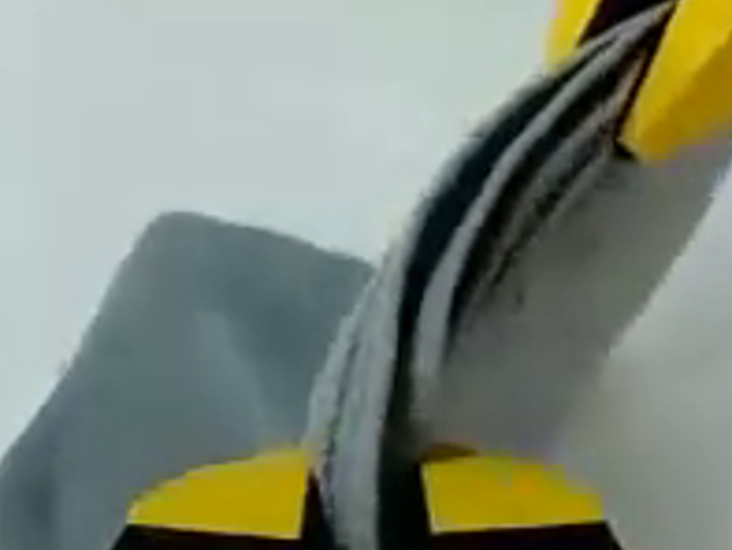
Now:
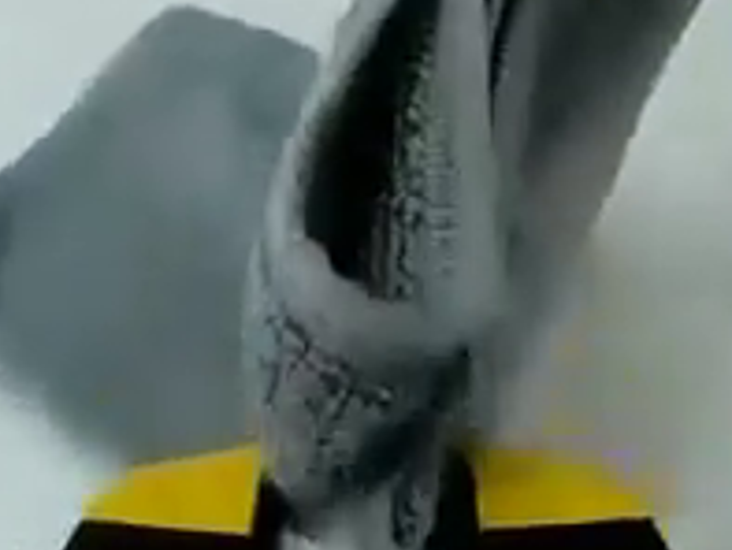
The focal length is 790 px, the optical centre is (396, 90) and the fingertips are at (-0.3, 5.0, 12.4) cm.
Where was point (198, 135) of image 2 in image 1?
[211, 352]
